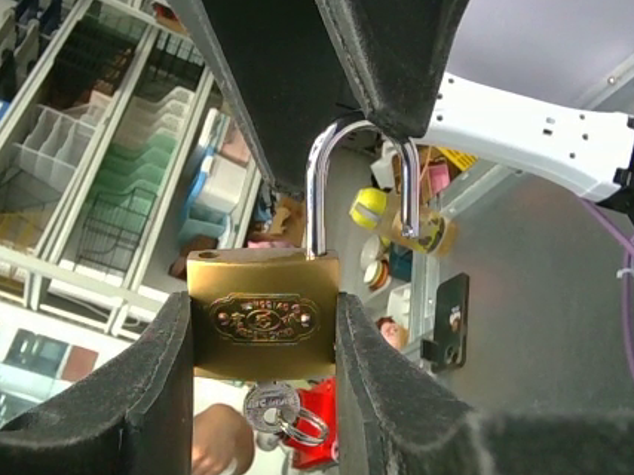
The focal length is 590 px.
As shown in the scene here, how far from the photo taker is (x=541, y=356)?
0.697 m

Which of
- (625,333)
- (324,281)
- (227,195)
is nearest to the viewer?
(324,281)

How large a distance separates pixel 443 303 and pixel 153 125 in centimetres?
194.1

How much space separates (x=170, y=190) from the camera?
2.261m

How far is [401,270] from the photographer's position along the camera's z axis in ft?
8.088

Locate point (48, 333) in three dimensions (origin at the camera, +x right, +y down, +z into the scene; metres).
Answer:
(-1.122, 0.399, 2.394)

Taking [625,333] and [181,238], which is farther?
[181,238]

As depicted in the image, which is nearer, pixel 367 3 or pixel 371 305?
pixel 367 3

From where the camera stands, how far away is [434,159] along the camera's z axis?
90.32 inches

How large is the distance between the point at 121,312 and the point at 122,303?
0.107 m

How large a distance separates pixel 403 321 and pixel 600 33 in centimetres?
158.6

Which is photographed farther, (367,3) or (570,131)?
(570,131)

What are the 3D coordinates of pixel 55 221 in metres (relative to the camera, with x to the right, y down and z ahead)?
(-0.928, -0.055, 2.032)

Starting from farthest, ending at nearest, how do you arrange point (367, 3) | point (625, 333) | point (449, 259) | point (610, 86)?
point (449, 259)
point (610, 86)
point (625, 333)
point (367, 3)

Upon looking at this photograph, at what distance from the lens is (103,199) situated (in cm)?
219.5

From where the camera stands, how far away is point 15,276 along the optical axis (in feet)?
7.377

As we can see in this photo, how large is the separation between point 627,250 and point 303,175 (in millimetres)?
564

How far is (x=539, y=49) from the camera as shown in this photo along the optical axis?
2.472 ft

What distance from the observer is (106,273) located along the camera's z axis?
2.139m

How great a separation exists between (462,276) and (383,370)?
826 millimetres

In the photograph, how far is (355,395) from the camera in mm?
81

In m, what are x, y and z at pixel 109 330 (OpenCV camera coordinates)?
(-0.841, 0.375, 2.334)

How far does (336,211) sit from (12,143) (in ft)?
4.970
